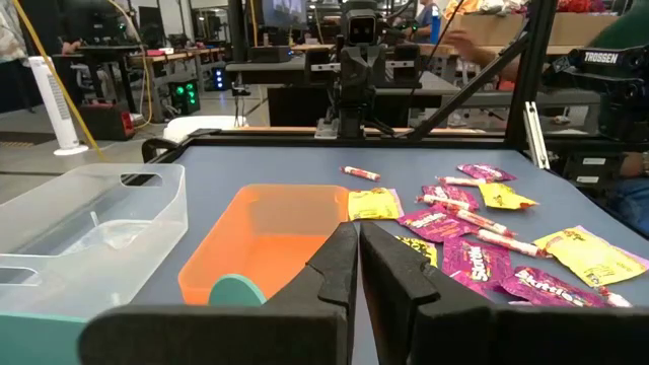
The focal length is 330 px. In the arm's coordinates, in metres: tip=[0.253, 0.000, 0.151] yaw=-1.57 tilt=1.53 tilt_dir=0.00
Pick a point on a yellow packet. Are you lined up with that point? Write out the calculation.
Yellow packet: pixel (600, 264)
Where the gripper would land, going straight down: below the picture
Offset right in the picture ≈ 0.278 m
Offset up in the picture ≈ 0.196 m
Picture right, in the arm's axes = (cos(yaw), sin(yaw)) = (cos(-1.57), sin(-1.57)) = (0.001, -1.000)
Picture up, in the arm's axes = (-sin(yaw), cos(yaw)) = (1.000, 0.001)
Move = offset right × picture right + offset up × picture up = 0.278 × (0.001, -1.000) + 0.196 × (1.000, 0.001) = (0.196, -0.278) m
Goal = tip + move = (0.253, 0.000) + (0.196, -0.278) = (0.449, -0.278) m
Length of the move = √(0.196² + (-0.278)²) = 0.340 m
Lined up (within 0.02 m)? 0.340 ≥ 0.02, so no
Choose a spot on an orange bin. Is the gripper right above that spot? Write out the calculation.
Orange bin: pixel (280, 219)
Where the gripper would land, going straight down: below the picture
Offset right in the picture ≈ -0.071 m
Offset up in the picture ≈ 0.264 m
Picture right, in the arm's axes = (cos(yaw), sin(yaw)) = (cos(-1.57), sin(-1.57)) = (0.001, -1.000)
Picture up, in the arm's axes = (-sin(yaw), cos(yaw)) = (1.000, 0.001)
Move = offset right × picture right + offset up × picture up = -0.071 × (0.001, -1.000) + 0.264 × (1.000, 0.001) = (0.264, 0.071) m
Goal = tip + move = (0.253, 0.000) + (0.264, 0.071) = (0.517, 0.071) m
Length of the move = √(0.264² + 0.071²) = 0.273 m
Lined up (within 0.02 m)? 0.273 ≥ 0.02, so no
